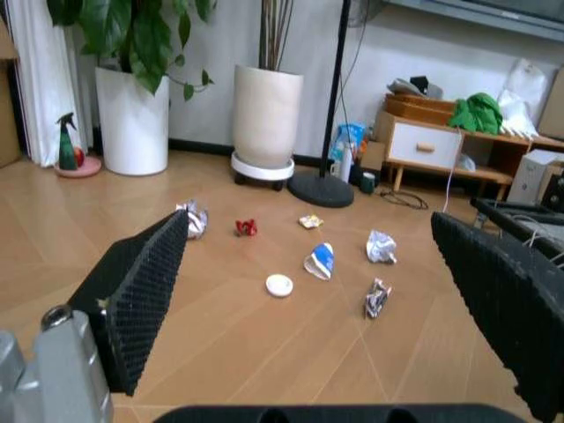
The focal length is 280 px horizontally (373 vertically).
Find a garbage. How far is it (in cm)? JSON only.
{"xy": [381, 246], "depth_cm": 121.2}
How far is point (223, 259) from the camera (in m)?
1.077
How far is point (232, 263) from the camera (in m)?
1.066
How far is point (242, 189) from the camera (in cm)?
165.6
